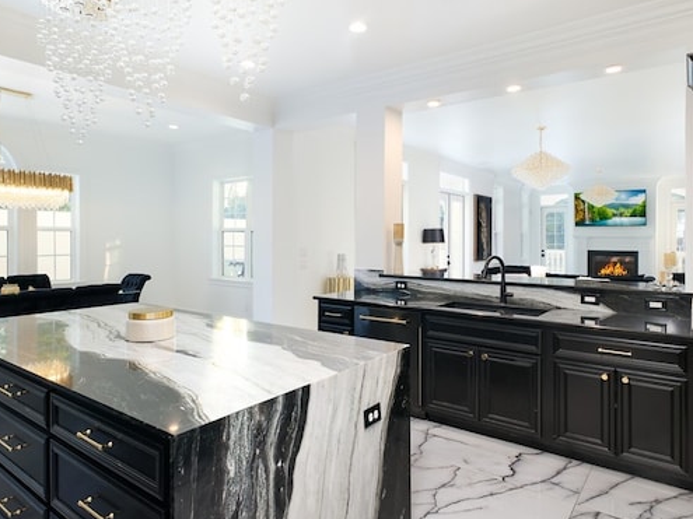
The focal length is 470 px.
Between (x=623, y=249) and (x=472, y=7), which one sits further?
(x=623, y=249)

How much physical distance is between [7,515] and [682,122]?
775cm

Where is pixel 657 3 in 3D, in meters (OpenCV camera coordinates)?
(2.01, -1.66, 3.01)

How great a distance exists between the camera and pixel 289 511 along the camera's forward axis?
61.7 inches

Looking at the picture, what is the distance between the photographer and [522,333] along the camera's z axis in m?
3.05

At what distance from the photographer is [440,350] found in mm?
3429

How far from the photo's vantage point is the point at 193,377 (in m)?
1.68

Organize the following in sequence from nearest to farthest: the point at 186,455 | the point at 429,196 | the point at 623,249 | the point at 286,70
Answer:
the point at 186,455 → the point at 286,70 → the point at 429,196 → the point at 623,249

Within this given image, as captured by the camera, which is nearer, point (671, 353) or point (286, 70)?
point (671, 353)

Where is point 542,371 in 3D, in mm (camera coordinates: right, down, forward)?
(1231, 700, 2996)

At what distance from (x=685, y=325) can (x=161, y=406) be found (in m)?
2.91

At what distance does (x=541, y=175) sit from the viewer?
21.9 ft

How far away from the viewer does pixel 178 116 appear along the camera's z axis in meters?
5.85

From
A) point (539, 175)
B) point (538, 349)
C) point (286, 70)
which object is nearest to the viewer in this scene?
point (538, 349)

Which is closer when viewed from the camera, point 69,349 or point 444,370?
point 69,349

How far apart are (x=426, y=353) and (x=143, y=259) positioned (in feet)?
18.4

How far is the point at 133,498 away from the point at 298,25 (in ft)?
10.2

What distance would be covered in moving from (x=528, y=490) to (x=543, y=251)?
11.4 m

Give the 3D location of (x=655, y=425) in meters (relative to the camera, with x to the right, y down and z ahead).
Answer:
(1.71, 0.92, 2.65)

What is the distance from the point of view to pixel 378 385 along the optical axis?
192 cm

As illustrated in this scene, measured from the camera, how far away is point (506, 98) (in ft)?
16.8

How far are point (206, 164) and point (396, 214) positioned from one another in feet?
13.4

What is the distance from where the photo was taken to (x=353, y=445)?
5.93 ft
